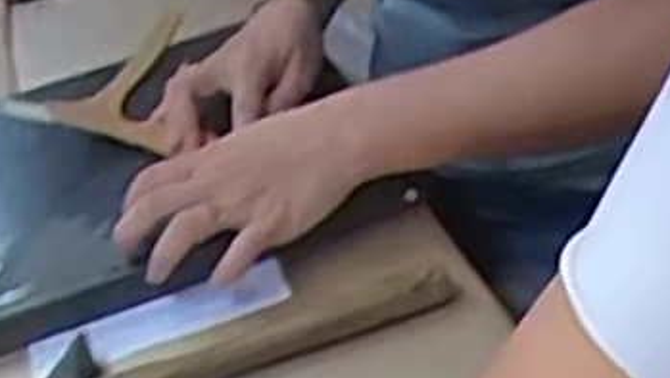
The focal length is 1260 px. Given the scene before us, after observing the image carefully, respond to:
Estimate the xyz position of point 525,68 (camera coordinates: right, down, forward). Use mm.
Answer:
(101, -65, 669)

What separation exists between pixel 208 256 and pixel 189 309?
0.03 m

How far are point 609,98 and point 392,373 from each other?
0.664ft

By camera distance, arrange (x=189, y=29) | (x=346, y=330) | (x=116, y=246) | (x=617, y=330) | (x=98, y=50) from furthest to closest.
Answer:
1. (x=98, y=50)
2. (x=189, y=29)
3. (x=116, y=246)
4. (x=346, y=330)
5. (x=617, y=330)

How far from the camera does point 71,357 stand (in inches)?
26.26

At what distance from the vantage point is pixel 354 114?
680mm

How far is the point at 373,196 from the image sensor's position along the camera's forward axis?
2.379ft

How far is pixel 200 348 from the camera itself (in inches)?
25.54

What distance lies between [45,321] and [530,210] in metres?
0.32

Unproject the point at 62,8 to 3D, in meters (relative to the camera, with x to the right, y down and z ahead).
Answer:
(-0.247, -0.164, 1.174)

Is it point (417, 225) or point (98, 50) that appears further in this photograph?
point (98, 50)

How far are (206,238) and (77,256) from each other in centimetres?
8.9

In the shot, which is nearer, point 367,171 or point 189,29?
point 367,171

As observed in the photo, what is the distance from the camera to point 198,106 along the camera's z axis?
0.80 meters

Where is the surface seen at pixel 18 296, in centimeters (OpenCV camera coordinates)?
(-17.3, 5.9, 70.4)

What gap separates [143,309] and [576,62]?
275mm

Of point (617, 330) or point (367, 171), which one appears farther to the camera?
point (367, 171)

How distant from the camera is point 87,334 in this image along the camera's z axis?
2.257 ft

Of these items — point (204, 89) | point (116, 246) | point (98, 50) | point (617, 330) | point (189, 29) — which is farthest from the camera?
point (98, 50)

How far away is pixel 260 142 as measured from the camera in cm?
71.2

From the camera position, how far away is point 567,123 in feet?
2.28

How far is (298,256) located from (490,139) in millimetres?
128

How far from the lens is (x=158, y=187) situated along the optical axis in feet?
2.30
